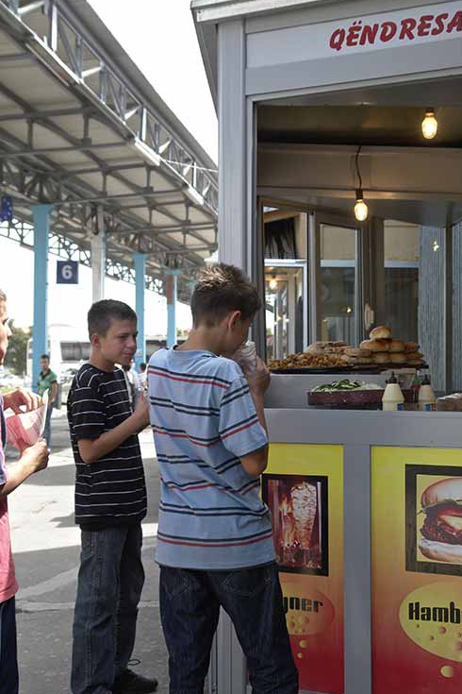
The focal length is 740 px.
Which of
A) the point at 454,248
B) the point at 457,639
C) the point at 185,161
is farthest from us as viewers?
the point at 185,161

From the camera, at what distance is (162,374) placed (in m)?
2.34

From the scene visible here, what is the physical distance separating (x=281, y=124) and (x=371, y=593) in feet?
15.8

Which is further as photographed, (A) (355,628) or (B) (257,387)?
(A) (355,628)

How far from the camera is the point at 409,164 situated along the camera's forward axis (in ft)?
24.8

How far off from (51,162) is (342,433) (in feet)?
51.5

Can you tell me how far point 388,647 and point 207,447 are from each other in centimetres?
155

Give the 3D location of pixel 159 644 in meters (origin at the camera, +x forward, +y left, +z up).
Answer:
(4.34, 0.42, -1.75)

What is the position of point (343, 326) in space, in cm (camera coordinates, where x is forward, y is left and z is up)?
(898, -138, 25)

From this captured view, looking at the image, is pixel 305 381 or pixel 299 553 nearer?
pixel 299 553

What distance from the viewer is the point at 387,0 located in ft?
11.2

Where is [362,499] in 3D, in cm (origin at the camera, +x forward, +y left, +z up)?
(319, -57, -66)

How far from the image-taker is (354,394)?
136 inches

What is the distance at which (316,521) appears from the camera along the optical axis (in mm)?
3283

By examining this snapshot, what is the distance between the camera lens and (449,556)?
10.0 ft

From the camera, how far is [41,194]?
1838 centimetres

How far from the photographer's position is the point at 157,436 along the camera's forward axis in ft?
7.79

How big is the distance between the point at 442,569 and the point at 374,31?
96.0 inches

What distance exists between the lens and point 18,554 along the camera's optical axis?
6568 mm

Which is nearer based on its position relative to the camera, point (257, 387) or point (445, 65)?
point (257, 387)

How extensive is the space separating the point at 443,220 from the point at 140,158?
9.85 m

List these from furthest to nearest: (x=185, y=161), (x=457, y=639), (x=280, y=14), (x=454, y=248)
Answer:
(x=185, y=161) → (x=454, y=248) → (x=280, y=14) → (x=457, y=639)

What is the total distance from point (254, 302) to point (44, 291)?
17.2 m
